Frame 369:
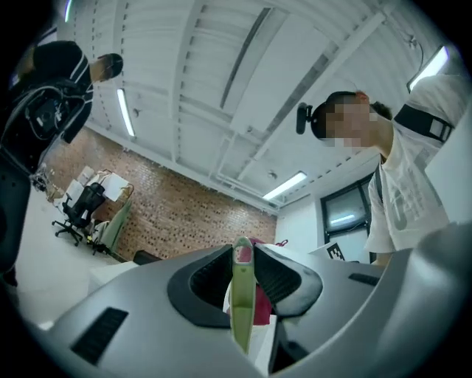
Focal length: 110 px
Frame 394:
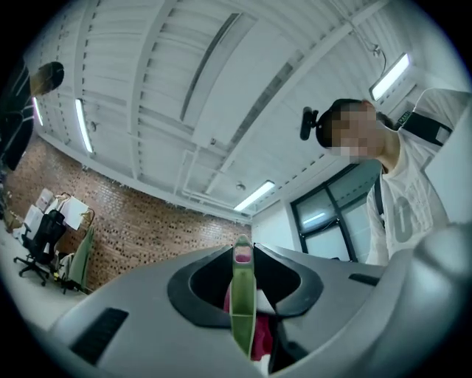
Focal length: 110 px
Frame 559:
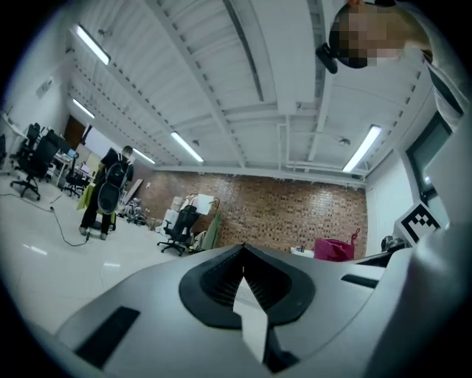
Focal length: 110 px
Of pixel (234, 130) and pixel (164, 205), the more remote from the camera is pixel (164, 205).
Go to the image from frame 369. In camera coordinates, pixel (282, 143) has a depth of 6.3 feet.
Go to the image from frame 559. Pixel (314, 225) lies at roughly 7.2 feet from the camera.
